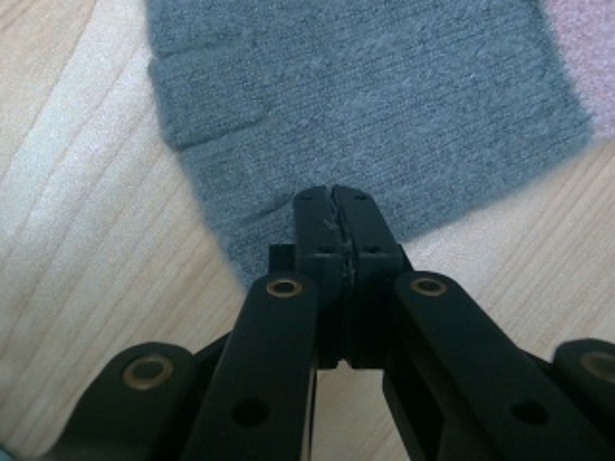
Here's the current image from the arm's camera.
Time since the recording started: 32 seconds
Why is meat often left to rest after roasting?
Resting helps the meat hold on to its juices when it is cut.
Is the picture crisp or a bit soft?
The picture is a bit soft, with fine details slightly blurred.
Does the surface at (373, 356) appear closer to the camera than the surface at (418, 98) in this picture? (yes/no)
Yes.
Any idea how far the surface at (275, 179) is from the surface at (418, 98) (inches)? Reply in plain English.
About 1.8 in apart.
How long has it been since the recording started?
32 seconds
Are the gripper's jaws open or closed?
Closed, or nearly so
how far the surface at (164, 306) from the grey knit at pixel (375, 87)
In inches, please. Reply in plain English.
Roughly 3.3 in.
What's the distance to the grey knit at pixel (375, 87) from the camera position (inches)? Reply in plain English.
Looks like 4.5 in.
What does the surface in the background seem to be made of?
It seems to be wood, or something with a wood-grain finish.
